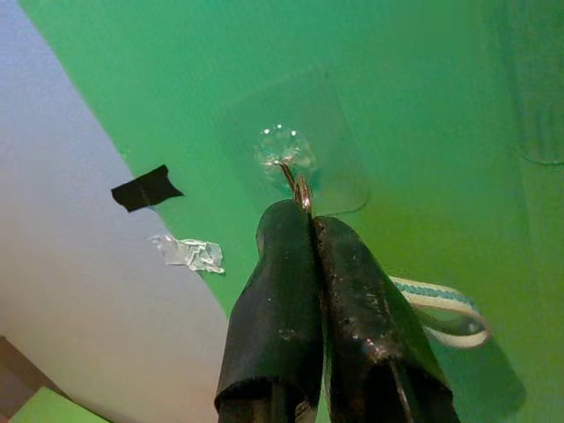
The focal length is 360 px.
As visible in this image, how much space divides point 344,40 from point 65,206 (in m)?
0.257

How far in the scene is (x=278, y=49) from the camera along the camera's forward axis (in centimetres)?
12.4

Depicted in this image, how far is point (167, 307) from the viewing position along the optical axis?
0.293 metres

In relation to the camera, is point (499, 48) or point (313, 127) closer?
point (499, 48)

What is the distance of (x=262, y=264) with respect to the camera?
73mm

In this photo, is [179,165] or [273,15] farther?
[179,165]

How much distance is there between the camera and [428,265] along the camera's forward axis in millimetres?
142

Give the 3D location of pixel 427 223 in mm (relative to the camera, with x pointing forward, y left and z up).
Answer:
(133, -54, -6)

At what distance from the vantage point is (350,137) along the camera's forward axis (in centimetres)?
12.9

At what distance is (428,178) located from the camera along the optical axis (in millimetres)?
124

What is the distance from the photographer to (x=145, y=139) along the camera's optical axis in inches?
7.19

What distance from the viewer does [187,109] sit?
0.516 feet

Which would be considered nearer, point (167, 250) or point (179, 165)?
point (179, 165)

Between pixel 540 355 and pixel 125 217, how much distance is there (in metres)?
0.236

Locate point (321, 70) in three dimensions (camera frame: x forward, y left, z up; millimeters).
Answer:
(121, -13, 47)

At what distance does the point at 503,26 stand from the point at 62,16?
0.175 meters

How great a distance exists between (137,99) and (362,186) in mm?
112
